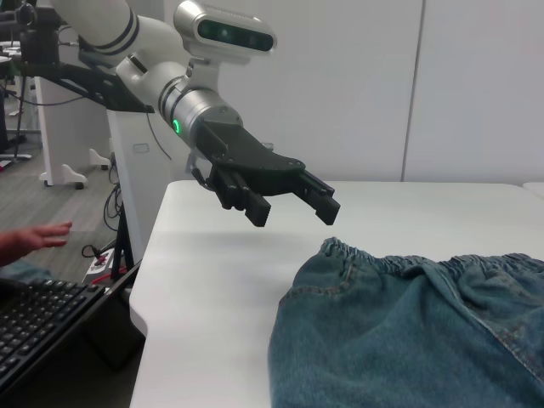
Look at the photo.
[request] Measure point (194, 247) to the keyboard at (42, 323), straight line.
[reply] The distance is about 0.272 metres.
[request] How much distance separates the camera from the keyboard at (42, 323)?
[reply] The keyboard at (42, 323) sits about 0.723 metres away.
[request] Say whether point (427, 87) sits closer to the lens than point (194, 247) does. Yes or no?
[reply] No.
